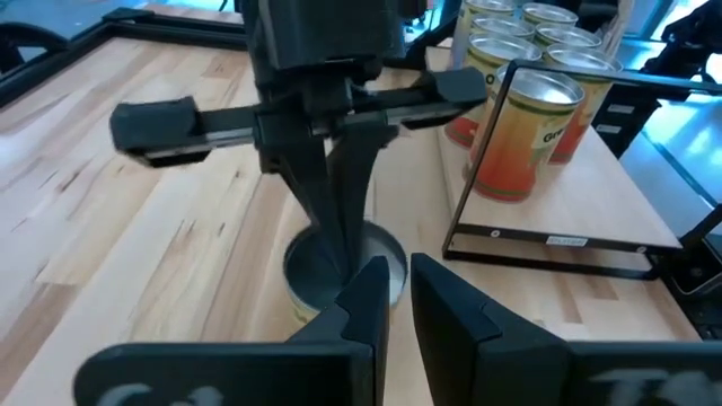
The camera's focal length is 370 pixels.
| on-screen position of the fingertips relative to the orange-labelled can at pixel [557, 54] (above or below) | below |
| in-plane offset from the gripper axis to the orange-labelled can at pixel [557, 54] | 17.0 cm right; 7.3 cm up |
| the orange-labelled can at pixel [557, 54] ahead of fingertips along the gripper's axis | 27.3 cm |
